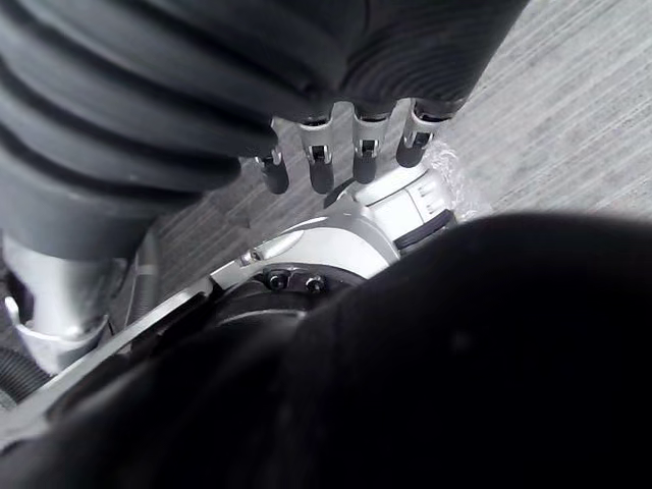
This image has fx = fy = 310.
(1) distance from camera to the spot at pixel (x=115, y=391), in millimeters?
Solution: 73 millimeters
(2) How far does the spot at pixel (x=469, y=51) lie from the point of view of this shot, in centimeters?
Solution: 7.4 centimeters
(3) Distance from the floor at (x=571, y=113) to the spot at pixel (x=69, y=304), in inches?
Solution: 31.5 inches
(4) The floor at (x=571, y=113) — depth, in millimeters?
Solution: 586 millimeters
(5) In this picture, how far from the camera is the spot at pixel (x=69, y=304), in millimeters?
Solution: 126 millimeters
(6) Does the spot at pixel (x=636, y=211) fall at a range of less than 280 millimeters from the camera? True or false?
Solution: false
